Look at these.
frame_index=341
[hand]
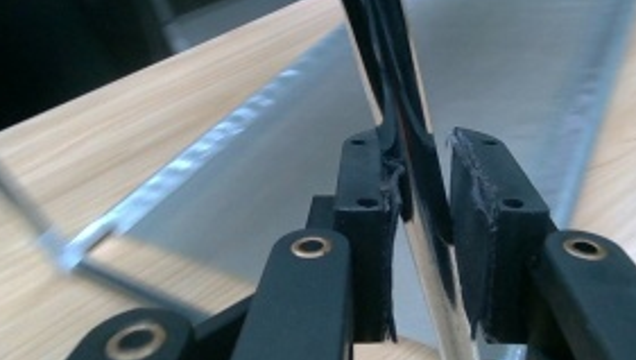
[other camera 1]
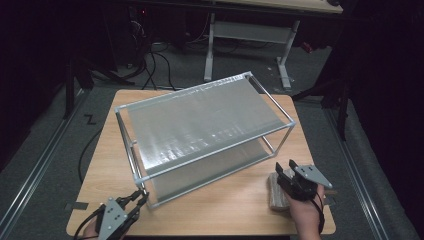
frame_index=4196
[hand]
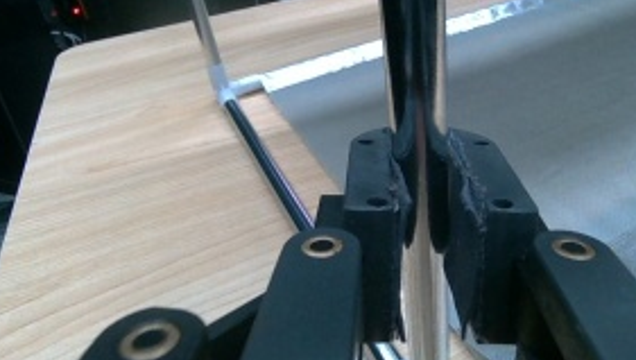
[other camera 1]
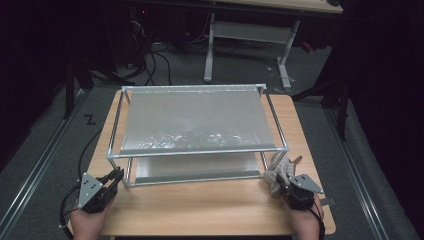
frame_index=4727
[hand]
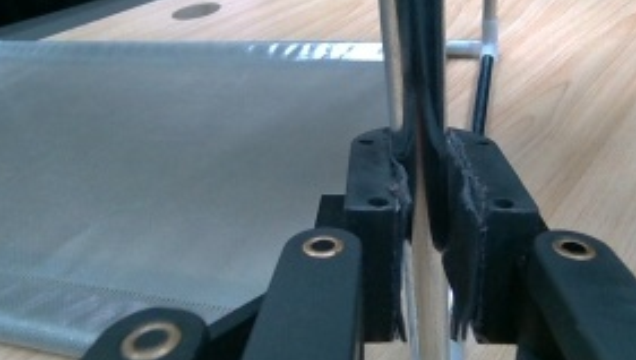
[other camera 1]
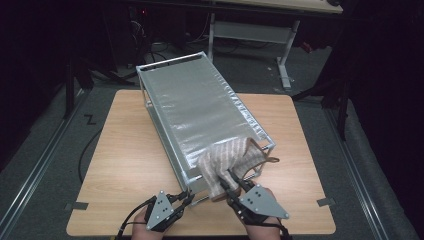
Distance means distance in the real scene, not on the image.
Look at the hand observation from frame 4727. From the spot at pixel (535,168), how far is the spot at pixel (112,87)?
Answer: roughly 31.4 cm
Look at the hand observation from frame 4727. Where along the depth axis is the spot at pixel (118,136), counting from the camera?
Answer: roughly 32.3 cm
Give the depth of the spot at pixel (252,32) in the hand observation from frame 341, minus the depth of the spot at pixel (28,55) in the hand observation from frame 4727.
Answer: 9.6 cm
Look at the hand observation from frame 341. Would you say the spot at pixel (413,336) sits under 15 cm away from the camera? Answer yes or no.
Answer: no
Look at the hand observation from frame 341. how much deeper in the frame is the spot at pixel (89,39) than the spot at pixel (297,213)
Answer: roughly 134.7 cm
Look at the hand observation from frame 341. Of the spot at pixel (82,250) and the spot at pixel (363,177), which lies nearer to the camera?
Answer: the spot at pixel (363,177)
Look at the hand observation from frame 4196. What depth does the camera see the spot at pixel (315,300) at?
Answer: roughly 6.3 cm
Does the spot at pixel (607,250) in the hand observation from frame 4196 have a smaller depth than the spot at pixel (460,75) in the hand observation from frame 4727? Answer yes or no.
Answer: yes
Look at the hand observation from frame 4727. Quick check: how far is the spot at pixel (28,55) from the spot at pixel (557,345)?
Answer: roughly 52.7 cm
